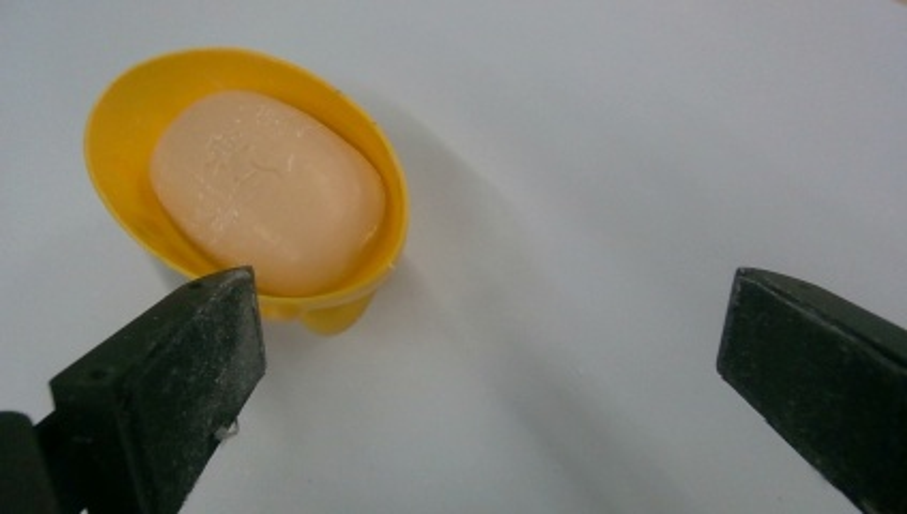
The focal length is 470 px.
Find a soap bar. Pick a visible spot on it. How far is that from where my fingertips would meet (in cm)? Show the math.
Where the fingertips would meet: pixel (489, 283), depth ≈ 11.2 cm
Soap bar: pixel (268, 189), depth ≈ 14.4 cm
Forward = object depth - fingertip depth = 14.4 - 11.2 = 3.2 cm
Right of the fingertips ≈ -6.6 cm
Down from the fingertips ≈ -2.7 cm
Straight-line distance = √(forward² + right² + down²) = √(3.2² + (-6.6)² + (-2.7)²) = 7.8 cm
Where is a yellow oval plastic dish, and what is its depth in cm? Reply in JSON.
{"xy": [161, 86], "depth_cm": 16.7}
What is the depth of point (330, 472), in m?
0.152
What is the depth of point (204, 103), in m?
0.162
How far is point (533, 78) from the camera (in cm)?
22.0
